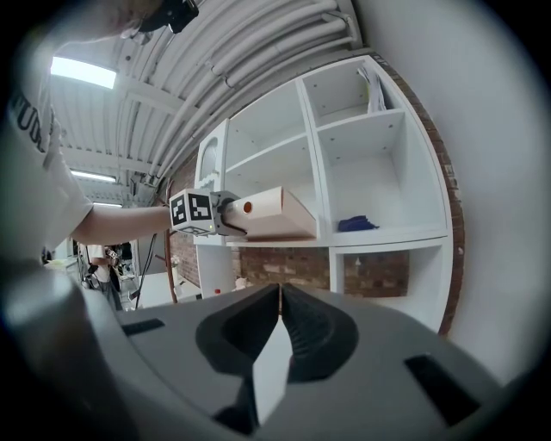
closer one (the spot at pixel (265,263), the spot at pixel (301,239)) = spot at pixel (301,239)
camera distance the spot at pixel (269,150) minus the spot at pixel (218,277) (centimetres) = -30.3
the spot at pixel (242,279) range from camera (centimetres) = 66.3
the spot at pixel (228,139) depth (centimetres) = 55.3
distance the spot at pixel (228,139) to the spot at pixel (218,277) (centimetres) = 77.1
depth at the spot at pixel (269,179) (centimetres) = 63.5
